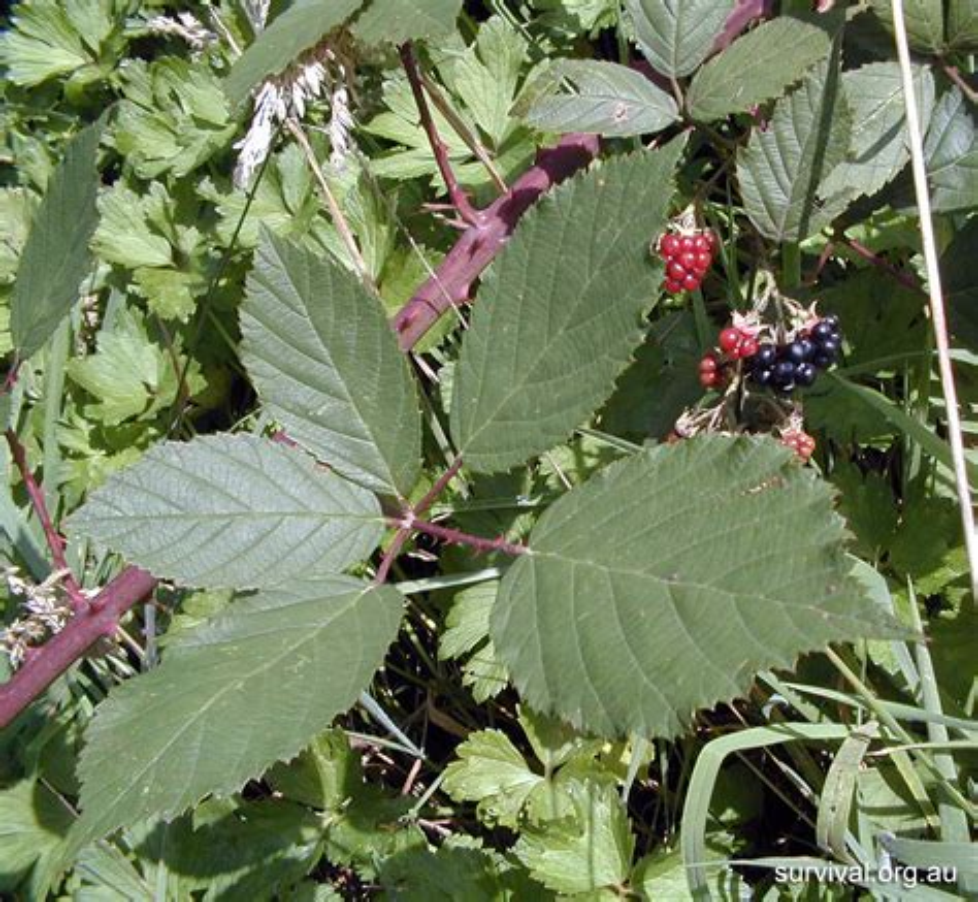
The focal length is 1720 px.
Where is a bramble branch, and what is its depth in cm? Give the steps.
Pixel: (490, 238)
Edge pixels: (399, 343), (584, 135)
Size in pixels = √((584 − 399)² + (343 − 135)²) = 278 px
Physical size ≈ 6.4 cm
Distance = focal length × physical size ÷ size in pixels = 1720 × 6.4 ÷ 278 = 39.6 cm
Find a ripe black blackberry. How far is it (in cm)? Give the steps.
Pixel: (797, 358)
Edge pixels: (754, 382), (840, 333)
Size in pixels = √((840 − 754)² + (382 − 333)²) = 99 px
Physical size ≈ 2.1 cm
Distance = focal length × physical size ÷ size in pixels = 1720 × 2.1 ÷ 99 = 36.5 cm
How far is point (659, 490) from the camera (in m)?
0.316
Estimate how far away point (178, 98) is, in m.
0.496
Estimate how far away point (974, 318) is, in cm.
39.0
